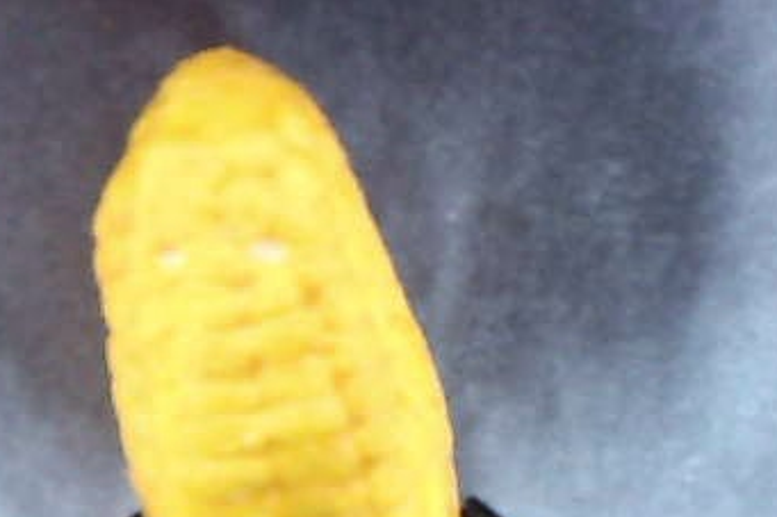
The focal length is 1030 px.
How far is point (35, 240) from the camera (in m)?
0.137
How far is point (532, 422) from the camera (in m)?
0.154
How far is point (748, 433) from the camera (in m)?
0.161
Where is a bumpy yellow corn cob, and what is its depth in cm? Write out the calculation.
Position in the image: (281, 404)
Edge pixels: (143, 505), (449, 440)
Span in the image = √((449 − 143)² + (505 − 440)²) = 313 px
Real span ≈ 3.5 cm
Distance = focal length × real span ÷ span in the image = 1030 × 3.5 ÷ 313 = 11.5 cm
